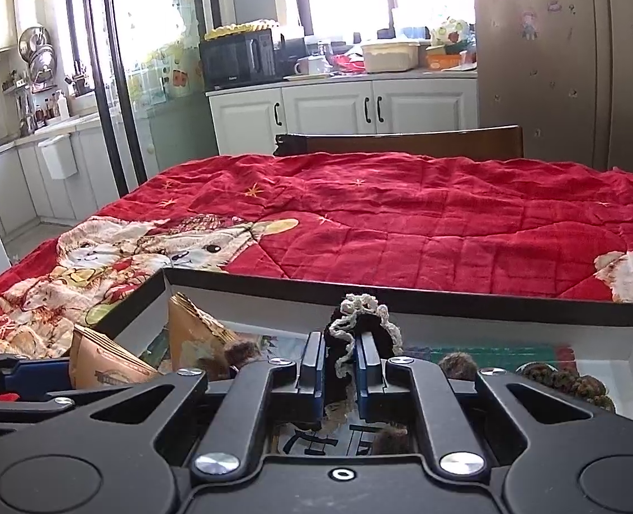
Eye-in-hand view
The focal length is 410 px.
Of the surface at x=72, y=140 and the surface at x=156, y=97, the more remote from the camera is the surface at x=72, y=140.
The surface at x=60, y=160 lies at roughly 8.0 feet from the camera.
The surface at x=429, y=70 has a depth from the camera of 5.4 feet.
The picture puts the surface at x=340, y=186 at a depth of 1.6 feet.
In this image, the depth of the surface at x=565, y=20 is roughly 3.1 feet.
